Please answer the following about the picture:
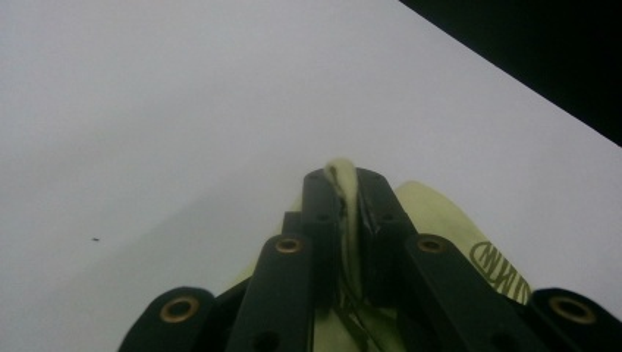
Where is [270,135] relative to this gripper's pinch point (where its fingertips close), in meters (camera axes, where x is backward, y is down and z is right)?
(-0.061, -0.029, -0.032)

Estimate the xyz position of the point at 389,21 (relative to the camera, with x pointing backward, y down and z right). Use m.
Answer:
(-0.299, -0.146, 0.074)

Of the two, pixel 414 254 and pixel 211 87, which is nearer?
pixel 414 254

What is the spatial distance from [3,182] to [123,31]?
4.36 inches

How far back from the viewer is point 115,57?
0.572ft

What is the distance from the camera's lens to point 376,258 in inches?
3.10

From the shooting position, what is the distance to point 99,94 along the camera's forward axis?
158 millimetres

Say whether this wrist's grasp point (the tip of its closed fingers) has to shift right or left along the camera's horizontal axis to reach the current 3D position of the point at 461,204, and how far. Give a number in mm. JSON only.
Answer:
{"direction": "right", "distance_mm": 80}

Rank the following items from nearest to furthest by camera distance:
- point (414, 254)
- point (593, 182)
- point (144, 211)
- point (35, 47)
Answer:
1. point (414, 254)
2. point (144, 211)
3. point (35, 47)
4. point (593, 182)

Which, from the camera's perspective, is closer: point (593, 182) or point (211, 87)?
point (211, 87)

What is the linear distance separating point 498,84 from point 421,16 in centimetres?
10.8

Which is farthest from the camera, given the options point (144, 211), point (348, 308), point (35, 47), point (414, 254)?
point (35, 47)

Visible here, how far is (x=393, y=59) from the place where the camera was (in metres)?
0.261

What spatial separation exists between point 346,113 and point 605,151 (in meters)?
0.253

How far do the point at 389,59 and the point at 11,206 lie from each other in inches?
9.83

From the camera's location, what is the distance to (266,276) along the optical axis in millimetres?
62

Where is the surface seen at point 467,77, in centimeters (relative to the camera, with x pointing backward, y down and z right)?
(-28.3, -8.8, 13.9)

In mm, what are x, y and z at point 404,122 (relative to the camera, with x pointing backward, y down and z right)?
(-218, -37, 63)

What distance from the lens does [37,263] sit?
111 millimetres

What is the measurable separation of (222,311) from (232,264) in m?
0.071

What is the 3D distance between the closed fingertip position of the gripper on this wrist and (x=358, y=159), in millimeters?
76

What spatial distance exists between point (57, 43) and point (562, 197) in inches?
13.05

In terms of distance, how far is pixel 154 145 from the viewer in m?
0.151

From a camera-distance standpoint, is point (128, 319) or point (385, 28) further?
point (385, 28)

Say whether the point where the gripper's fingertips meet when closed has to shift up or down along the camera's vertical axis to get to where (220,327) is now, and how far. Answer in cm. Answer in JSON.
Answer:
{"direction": "down", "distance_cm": 2.2}

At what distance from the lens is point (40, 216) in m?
0.119

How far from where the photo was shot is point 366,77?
23.5 cm
